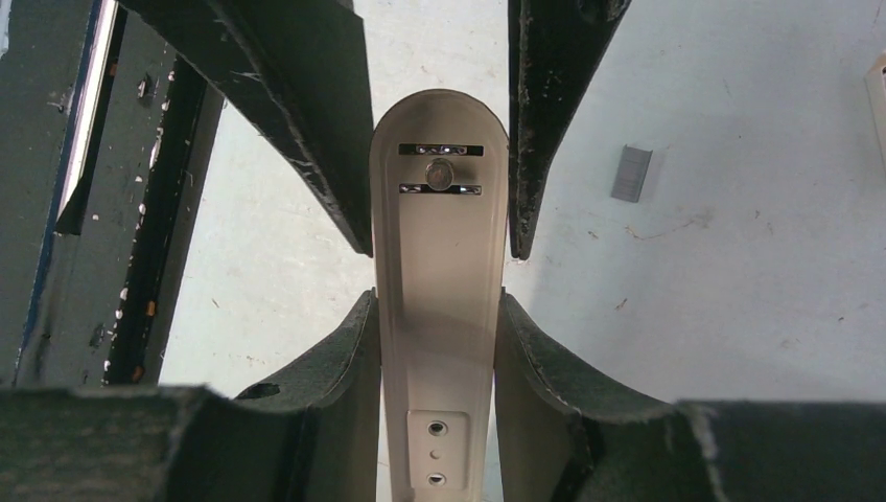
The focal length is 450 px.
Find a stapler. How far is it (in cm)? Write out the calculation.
Pixel: (439, 241)
Opposite edges: (378, 295), (499, 295)
Apparent size = 499 - 378 = 121 px
Actual size ~ 3.7 cm
Depth = focal length * actual size / apparent size = 450 * 3.7 / 121 = 13.8 cm
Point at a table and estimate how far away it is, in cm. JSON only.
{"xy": [752, 272], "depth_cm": 21.3}
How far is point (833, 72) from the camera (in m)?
0.20
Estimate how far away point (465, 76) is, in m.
0.23
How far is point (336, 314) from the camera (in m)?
0.25
